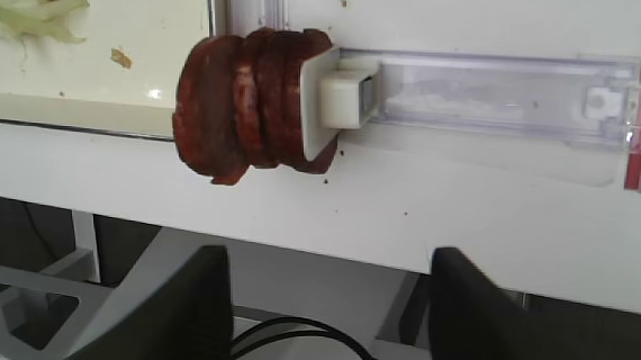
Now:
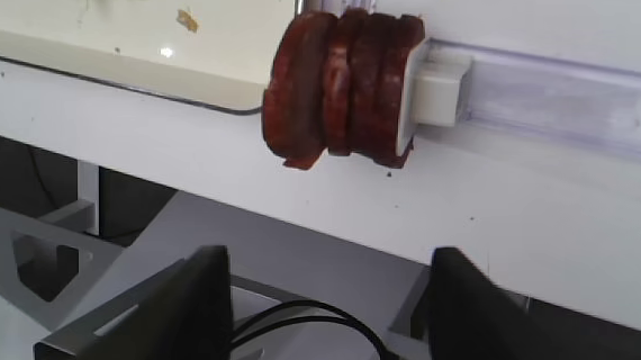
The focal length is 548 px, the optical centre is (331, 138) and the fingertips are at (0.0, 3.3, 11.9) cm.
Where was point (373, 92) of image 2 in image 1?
[280, 104]
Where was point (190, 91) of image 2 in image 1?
[130, 125]
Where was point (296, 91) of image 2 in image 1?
[205, 112]
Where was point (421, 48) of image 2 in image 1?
[324, 58]
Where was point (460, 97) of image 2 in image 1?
[363, 99]
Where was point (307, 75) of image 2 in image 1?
[215, 96]
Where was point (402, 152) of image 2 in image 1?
[313, 157]
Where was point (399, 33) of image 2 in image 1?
[298, 46]
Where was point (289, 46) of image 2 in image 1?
[191, 70]
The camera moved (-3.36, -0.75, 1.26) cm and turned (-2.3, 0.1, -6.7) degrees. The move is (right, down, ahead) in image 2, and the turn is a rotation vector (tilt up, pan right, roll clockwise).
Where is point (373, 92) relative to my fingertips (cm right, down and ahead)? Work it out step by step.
In image 1: (280, 104)
Lens distortion: small
Without the rotation = (280, 104) rotated by (2.3, -0.1, 6.7) degrees = (284, 76)
Disparity in x = 284 - 373 = -89 px
Pixels from centre = 284 - 331 = -47 px
Depth = (focal length × move right - pixels from centre × move ahead) / disparity = (548 × (-3.36) - (-47) × 1.26) / (-89) = (-1841.28 - (-59.22)) / (-89) = -1782.06 / (-89) = 20.0 cm
Right of the camera = (x - centre x) × depth / focal length = (373 - 331) × 20.0 / 548 = 1.5 cm
Down from the camera = (y - centre y) × depth / focal length = (92 - 138) × 20.0 / 548 = -1.7 cm
From the fingertips = (right, down, depth) - fingertips = (1.5, -1.7, 20.0) - (0.0, 3.3, 11.9) = (1.5, -5.0, 8.1) cm
If I closed now, would that point be between the fingertips? no
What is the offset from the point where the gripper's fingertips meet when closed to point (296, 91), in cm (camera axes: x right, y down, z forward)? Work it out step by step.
In image 1: (205, 112)
Lens distortion: small
Without the rotation = (205, 112) rotated by (2.3, -0.1, 6.7) degrees = (209, 75)
Disparity in x = 209 - 296 = -87 px
Pixels from centre = 209 - 331 = -122 px
Depth = (focal length × move right - pixels from centre × move ahead) / disparity = (548 × (-3.36) - (-122) × 1.26) / (-87) = (-1841.28 - (-153.72)) / (-87) = -1687.56 / (-87) = 19.4 cm
Right of the camera = (x - centre x) × depth / focal length = (296 - 331) × 19.4 / 548 = -1.2 cm
Down from the camera = (y - centre y) × depth / focal length = (91 - 138) × 19.4 / 548 = -1.7 cm
From the fingertips = (right, down, depth) - fingertips = (-1.2, -1.7, 19.4) - (0.0, 3.3, 11.9) = (-1.2, -5.0, 7.5) cm
If I closed now, would that point be between the fingertips? no
